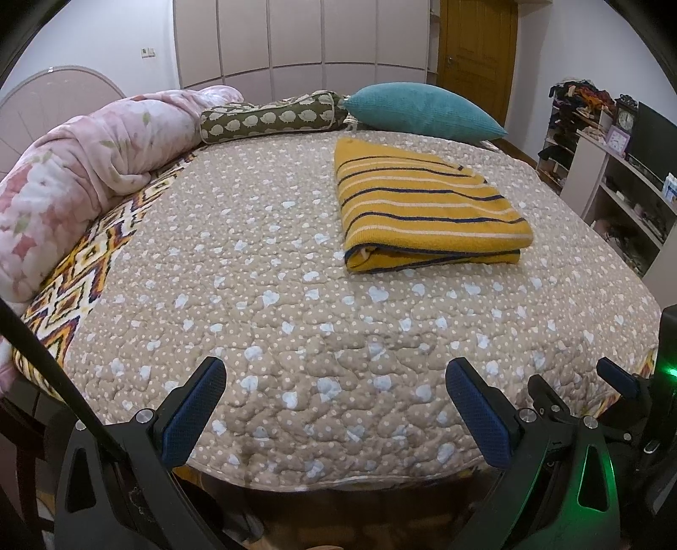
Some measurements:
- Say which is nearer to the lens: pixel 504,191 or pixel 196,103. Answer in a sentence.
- That would be pixel 504,191.
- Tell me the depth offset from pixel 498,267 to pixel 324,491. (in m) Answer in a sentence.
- That's about -0.105 metres.
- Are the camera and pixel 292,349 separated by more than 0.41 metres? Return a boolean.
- false
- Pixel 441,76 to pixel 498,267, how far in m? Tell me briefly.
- approx 2.867 metres
